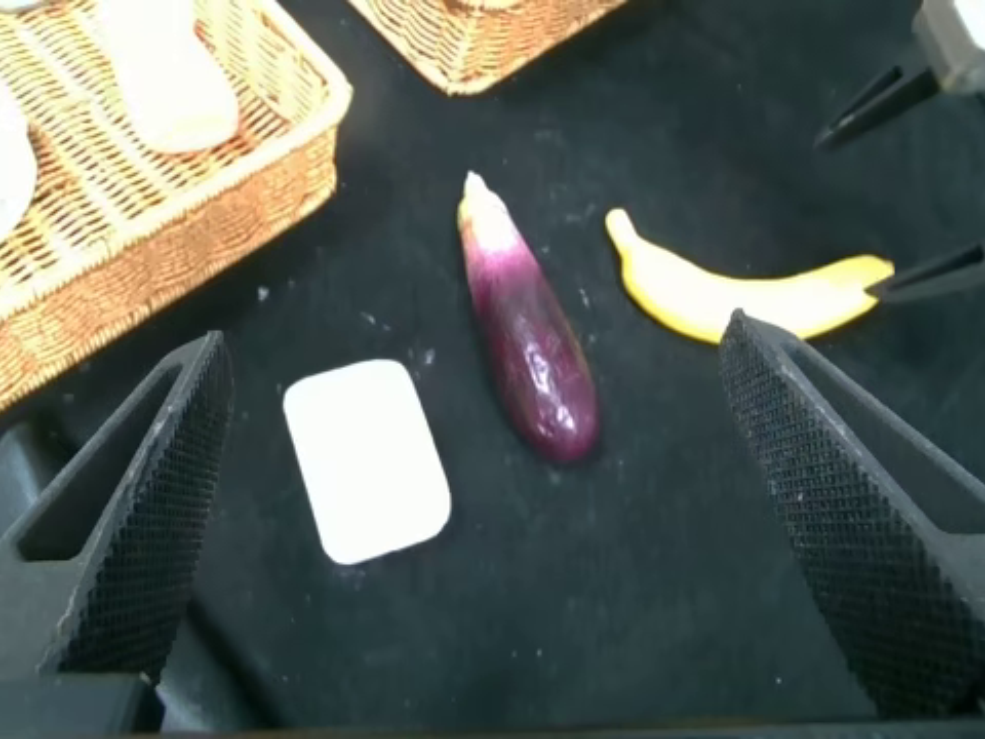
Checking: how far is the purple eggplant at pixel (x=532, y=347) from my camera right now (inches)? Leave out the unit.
12
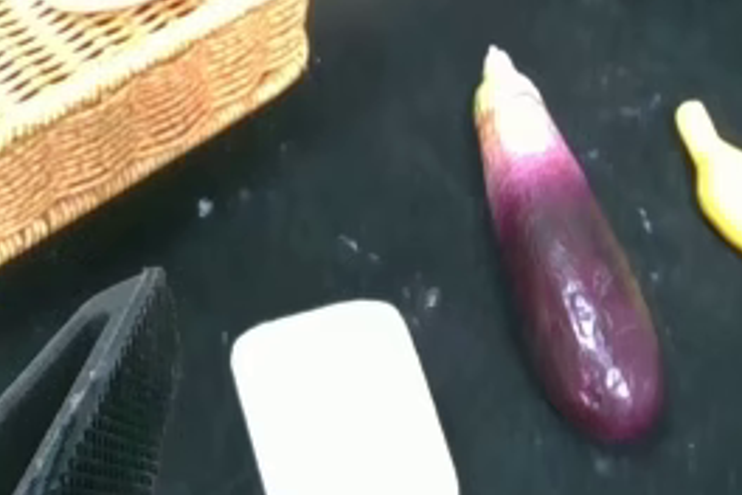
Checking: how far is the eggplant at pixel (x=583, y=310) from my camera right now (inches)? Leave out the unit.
12
